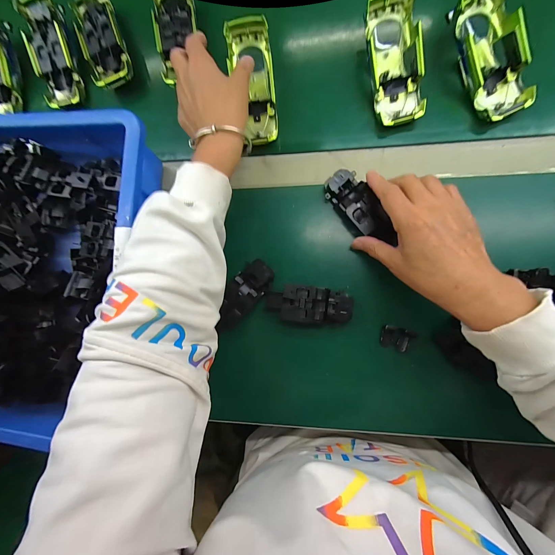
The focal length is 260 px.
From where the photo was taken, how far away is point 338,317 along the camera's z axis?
0.950ft

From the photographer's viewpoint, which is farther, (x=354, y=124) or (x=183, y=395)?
(x=354, y=124)

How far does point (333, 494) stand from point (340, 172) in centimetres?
31.7

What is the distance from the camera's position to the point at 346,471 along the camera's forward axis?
217 mm

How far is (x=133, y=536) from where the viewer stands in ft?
0.400

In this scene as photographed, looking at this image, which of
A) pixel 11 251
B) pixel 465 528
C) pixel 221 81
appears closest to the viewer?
pixel 465 528

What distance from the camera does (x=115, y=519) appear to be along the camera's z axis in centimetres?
12.2

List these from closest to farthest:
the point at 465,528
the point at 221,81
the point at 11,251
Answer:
the point at 465,528
the point at 221,81
the point at 11,251

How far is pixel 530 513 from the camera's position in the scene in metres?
0.542

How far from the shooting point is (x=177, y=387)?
0.185 m

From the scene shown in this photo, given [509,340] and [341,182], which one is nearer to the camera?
[509,340]

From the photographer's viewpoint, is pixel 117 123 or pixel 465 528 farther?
pixel 117 123

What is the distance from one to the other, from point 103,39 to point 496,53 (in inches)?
19.51

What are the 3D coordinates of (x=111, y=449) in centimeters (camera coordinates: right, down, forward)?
(-9.3, 9.7, 14.1)

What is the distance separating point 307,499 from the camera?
187 mm

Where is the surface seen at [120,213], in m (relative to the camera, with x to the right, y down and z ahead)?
(-0.166, -0.067, 0.272)

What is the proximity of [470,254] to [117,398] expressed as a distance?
289 millimetres

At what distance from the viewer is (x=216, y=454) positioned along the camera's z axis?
2.687ft

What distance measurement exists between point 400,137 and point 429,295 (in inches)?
8.56

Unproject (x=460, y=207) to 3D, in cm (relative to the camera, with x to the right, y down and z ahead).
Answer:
(17.0, -6.5, 23.9)

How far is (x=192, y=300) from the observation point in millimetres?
216

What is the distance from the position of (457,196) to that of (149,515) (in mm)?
335

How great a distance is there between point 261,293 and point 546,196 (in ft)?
1.141
